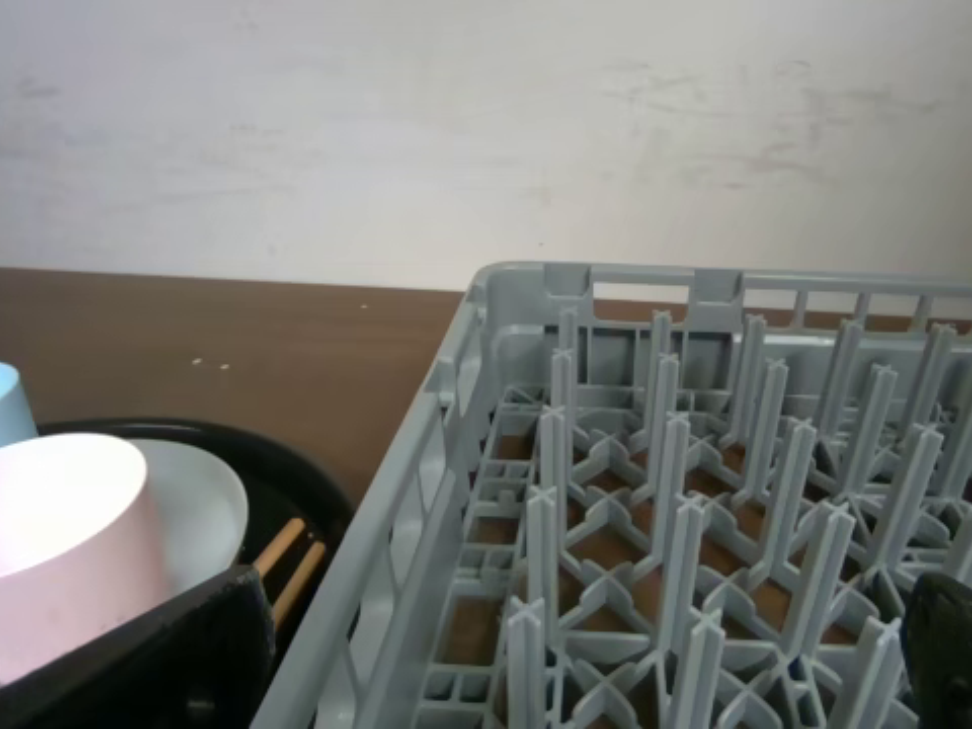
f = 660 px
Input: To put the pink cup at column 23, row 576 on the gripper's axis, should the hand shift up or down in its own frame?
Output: down
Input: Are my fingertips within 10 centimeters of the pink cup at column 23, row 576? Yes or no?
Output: no
